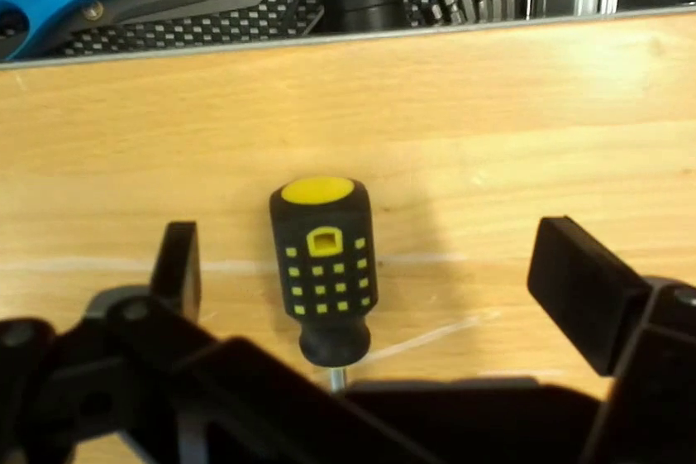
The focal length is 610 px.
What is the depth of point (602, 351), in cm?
12.8
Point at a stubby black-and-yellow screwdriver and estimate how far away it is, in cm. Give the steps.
Pixel: (321, 205)
Edges: (282, 288), (376, 278)
Span in pixels = √((376 - 282)² + (288 - 278)²) = 95 px
True span ≈ 3.8 cm
Distance = focal length × true span / span in pixels = 610 × 3.8 / 95 = 24.4 cm
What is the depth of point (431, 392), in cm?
9.2
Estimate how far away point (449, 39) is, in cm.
24.2
